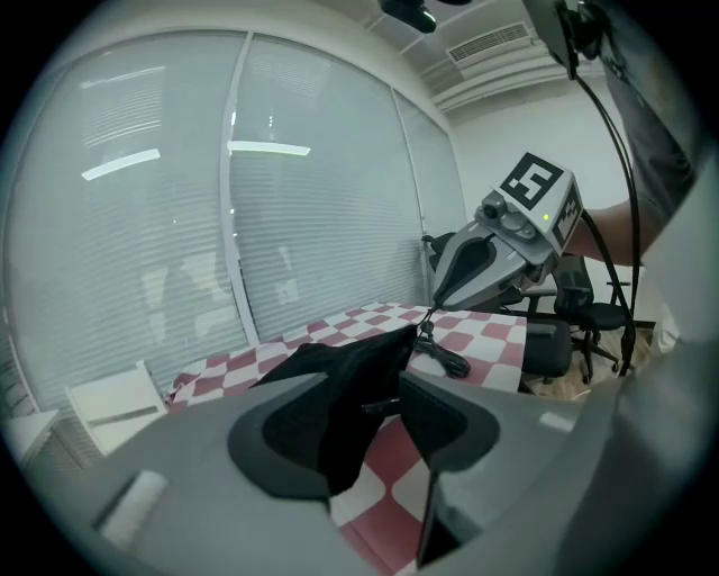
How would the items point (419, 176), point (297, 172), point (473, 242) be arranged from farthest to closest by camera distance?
point (419, 176), point (297, 172), point (473, 242)

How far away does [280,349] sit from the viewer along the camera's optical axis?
1.492 ft

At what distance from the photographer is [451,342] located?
0.352 metres

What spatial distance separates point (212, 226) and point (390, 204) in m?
0.834

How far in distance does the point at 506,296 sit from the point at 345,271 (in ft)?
5.146

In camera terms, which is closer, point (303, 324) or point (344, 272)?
point (303, 324)

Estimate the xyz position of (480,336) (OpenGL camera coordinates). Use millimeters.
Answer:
(275, -112, -340)

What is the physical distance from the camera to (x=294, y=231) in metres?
0.581

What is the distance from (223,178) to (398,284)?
0.922m

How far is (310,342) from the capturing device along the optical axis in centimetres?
48.4

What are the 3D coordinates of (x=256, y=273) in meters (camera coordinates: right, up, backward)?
(-0.350, 0.049, -0.507)

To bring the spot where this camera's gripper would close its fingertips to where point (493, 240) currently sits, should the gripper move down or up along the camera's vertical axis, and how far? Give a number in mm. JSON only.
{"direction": "up", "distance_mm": 108}

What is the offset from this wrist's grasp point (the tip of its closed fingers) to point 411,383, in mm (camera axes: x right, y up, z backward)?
(17, 6, 32)

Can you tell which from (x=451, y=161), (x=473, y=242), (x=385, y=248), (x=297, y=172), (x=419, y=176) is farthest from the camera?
(x=451, y=161)

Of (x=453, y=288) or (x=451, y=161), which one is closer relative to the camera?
(x=453, y=288)

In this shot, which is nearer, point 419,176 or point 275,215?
point 275,215

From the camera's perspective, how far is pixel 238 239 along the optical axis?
1.518 feet

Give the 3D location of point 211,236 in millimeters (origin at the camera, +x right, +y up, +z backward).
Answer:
(-461, 160, -405)

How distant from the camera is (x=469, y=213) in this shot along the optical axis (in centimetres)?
166.3

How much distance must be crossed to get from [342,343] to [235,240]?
464mm

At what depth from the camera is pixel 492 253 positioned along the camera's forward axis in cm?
15.6

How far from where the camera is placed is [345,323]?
59.1 cm

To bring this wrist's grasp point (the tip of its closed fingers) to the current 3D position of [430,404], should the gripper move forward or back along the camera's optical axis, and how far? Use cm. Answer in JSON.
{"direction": "back", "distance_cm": 4.9}

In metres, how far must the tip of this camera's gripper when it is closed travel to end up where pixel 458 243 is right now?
0.178

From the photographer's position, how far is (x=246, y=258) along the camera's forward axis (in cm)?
48.4

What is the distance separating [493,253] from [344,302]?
24.63 inches

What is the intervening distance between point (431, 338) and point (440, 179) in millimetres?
1548
